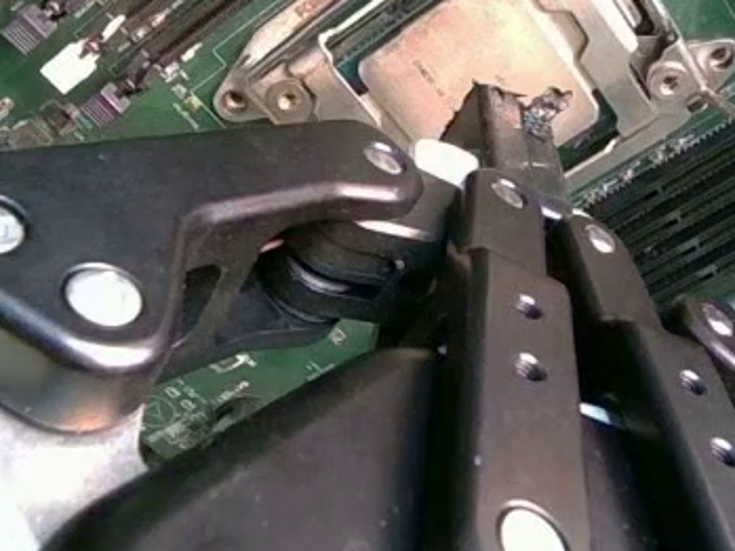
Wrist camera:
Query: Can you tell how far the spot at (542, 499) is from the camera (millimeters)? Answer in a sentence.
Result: The spot at (542, 499) has a depth from the camera of 68 mm.
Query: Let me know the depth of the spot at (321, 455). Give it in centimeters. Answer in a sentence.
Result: From where the picture was taken, the spot at (321, 455) is about 7.2 cm away.
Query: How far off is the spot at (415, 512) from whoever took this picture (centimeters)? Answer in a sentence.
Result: Along the camera's viewing axis, the spot at (415, 512) is 7.1 cm out.
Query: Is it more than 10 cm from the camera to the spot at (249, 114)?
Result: Yep.
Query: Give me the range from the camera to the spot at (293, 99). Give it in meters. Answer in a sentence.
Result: The z-distance from the camera to the spot at (293, 99) is 0.181 m.
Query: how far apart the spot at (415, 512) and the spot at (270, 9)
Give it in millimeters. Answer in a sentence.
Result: The direct distance between the spot at (415, 512) and the spot at (270, 9) works out to 130 mm.
